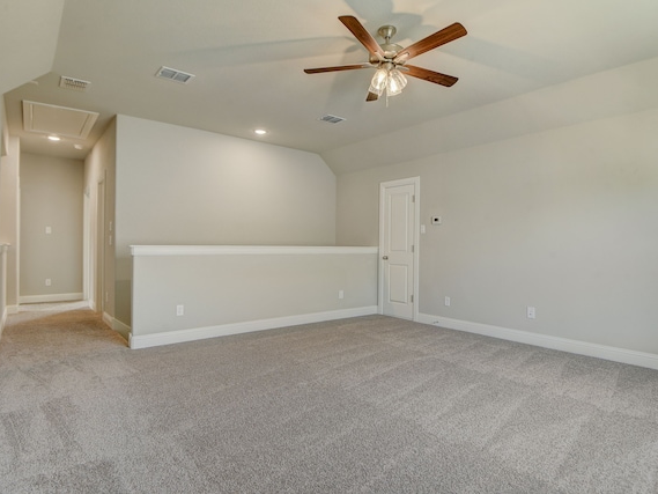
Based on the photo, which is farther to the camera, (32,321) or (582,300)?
(32,321)

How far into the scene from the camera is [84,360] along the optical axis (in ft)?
12.1

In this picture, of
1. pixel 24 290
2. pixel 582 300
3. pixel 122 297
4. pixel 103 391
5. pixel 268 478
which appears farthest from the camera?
pixel 24 290

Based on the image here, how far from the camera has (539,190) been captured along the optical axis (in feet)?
13.7

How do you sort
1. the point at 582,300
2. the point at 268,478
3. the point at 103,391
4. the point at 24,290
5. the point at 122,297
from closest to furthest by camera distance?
the point at 268,478 → the point at 103,391 → the point at 582,300 → the point at 122,297 → the point at 24,290

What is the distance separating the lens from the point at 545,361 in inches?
142

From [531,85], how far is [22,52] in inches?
165

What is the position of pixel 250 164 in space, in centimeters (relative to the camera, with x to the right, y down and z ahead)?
(-118, -124, 581)

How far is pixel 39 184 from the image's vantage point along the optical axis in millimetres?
7242

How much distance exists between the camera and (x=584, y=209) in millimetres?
3809

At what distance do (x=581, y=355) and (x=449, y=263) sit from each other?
6.04ft

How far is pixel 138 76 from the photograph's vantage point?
11.8ft

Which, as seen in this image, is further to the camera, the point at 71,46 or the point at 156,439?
the point at 71,46

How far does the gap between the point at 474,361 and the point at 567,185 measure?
2112 mm

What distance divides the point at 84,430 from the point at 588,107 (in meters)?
4.81

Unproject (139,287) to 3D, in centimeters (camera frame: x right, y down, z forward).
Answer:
(-199, 43, 409)

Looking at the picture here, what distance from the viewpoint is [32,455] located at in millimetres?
2044

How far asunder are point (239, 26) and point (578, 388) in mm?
3760

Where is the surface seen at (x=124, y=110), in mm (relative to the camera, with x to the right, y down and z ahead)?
(-2388, -1596, 4550)

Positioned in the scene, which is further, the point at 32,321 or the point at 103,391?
the point at 32,321

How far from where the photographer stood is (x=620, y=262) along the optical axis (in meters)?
3.57

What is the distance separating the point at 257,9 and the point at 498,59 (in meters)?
1.95

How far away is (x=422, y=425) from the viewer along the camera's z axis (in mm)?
2327
